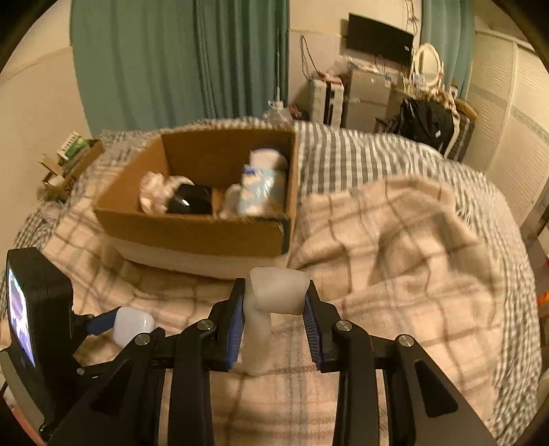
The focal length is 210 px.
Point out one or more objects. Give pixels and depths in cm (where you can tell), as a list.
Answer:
- small carton shelf [69, 158]
- checked sheet [360, 154]: 33.7 cm
- box [192, 233]: 17.0 cm
- plaid blanket [395, 246]: 20.9 cm
- blue-white packet [263, 188]: 23.5 cm
- earbud case [132, 325]: 15.9 cm

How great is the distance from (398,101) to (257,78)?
145.6cm

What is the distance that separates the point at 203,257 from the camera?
195 mm

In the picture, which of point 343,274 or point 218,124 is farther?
point 218,124

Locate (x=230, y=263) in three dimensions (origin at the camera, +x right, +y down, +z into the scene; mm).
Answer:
(-42, 32, 199)

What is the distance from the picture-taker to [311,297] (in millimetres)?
99

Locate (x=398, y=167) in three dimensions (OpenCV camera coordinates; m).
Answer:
(0.213, -0.107, 0.308)

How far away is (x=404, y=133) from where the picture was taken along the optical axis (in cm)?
108.8

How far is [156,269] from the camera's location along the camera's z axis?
0.253m

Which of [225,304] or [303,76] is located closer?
[225,304]

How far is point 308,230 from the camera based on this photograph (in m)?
0.255

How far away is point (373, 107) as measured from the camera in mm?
1557

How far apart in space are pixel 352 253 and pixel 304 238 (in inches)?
2.41

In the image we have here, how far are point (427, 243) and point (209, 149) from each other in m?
0.326

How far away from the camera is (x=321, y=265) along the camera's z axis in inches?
8.97

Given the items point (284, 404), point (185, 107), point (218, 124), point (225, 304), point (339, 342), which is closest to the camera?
point (339, 342)

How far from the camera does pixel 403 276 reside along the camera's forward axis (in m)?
0.185

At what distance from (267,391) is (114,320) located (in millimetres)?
171
